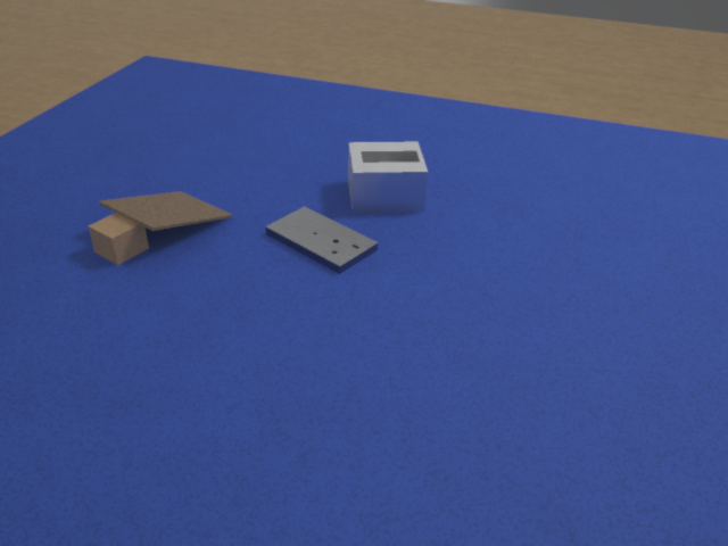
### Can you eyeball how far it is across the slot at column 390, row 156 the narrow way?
around 1.2in

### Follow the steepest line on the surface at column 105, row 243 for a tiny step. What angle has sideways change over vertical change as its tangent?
around 0°

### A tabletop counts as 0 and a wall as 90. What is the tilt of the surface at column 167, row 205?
around 18°

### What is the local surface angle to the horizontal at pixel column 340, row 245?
around 3°

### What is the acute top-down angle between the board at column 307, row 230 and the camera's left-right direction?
around 41°

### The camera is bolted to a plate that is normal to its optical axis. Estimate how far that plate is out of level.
around 54°

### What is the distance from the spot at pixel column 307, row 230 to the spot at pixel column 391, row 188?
around 4.7in

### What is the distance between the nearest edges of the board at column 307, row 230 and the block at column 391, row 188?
around 1.7in

